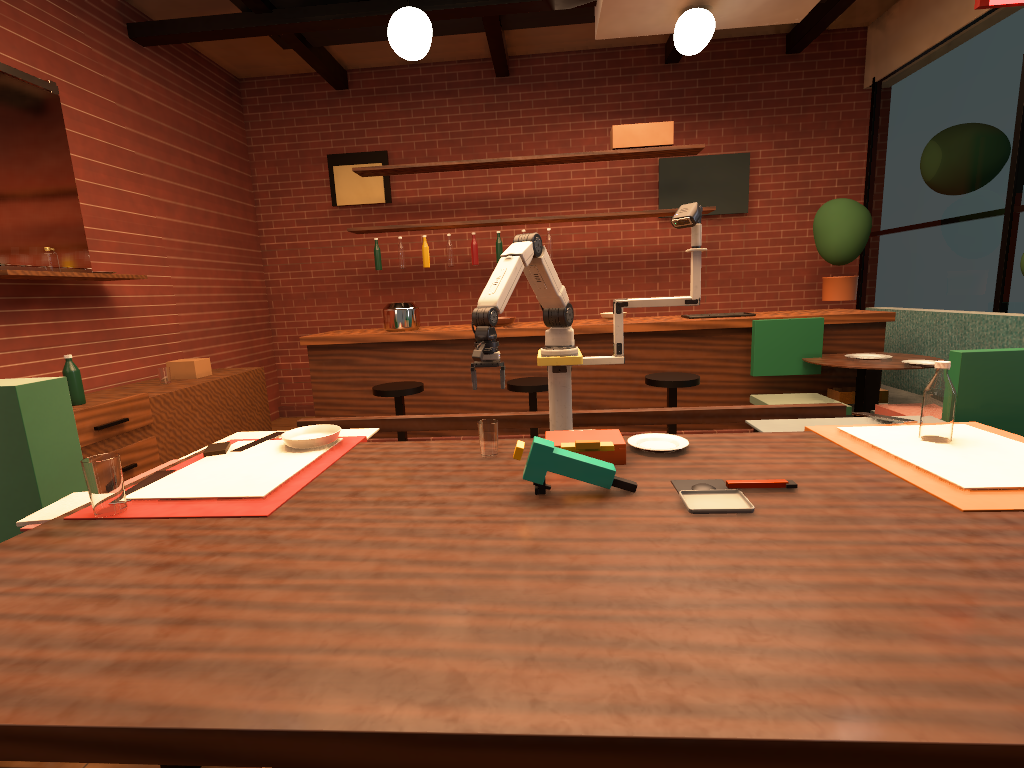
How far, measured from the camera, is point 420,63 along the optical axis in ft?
16.247

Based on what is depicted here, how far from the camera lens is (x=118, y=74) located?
11.961 ft

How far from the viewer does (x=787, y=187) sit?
193.84 inches

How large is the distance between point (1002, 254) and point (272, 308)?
243.96 inches

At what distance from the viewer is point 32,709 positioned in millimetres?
601

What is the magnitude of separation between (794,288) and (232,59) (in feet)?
18.993

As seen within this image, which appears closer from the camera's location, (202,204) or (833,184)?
(202,204)

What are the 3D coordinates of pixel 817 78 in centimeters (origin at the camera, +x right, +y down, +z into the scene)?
(284.5, -284.5, 473.8)

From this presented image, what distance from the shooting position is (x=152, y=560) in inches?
37.15

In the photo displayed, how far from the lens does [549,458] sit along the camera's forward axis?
1.130 m

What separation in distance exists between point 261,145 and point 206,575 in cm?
551.3

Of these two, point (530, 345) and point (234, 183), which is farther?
point (234, 183)

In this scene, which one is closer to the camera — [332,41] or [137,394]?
[137,394]

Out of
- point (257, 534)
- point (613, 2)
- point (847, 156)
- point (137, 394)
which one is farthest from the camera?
point (847, 156)

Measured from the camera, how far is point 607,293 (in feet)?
17.132

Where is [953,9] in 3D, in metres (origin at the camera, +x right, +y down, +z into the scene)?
(3.187, -2.703, 3.671)

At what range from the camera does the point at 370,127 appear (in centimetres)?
509.1

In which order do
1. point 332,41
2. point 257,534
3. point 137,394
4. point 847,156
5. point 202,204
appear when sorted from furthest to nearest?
point 847,156 > point 202,204 > point 332,41 > point 137,394 > point 257,534

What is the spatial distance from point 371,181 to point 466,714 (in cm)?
533.2

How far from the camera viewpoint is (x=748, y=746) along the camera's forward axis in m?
0.519

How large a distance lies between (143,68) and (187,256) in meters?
1.394

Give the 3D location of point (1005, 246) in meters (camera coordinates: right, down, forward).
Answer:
(3.220, -0.897, 3.319)

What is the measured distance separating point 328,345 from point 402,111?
111.70 inches
